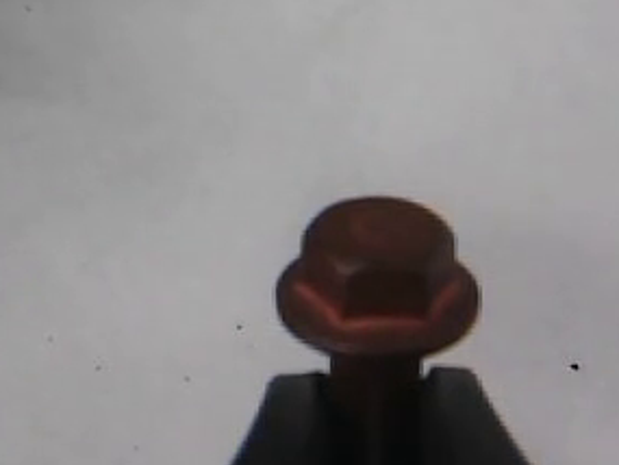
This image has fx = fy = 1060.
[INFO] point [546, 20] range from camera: 11.8 in
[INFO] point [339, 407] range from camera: 4.2 in
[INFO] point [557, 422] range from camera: 12.1 in
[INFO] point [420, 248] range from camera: 3.8 in
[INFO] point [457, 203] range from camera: 12.2 in
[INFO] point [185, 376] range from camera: 13.4 in
